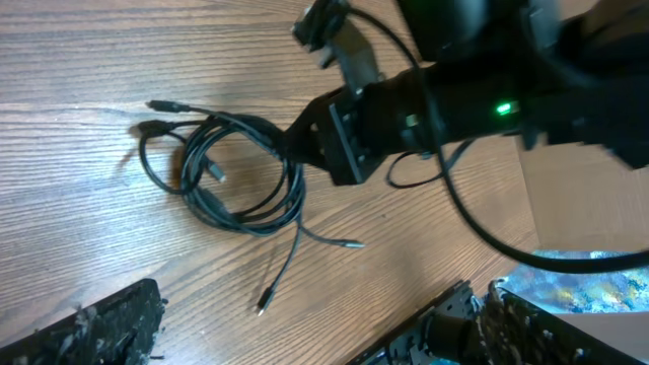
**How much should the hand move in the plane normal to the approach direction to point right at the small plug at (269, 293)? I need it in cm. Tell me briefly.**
Move 6.6 centimetres to the left and 21.6 centimetres down.

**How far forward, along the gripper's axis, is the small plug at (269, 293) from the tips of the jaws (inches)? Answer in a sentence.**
Counting only the direction the gripper points, the small plug at (269, 293) is ahead of the jaw tips by 8.7 inches.

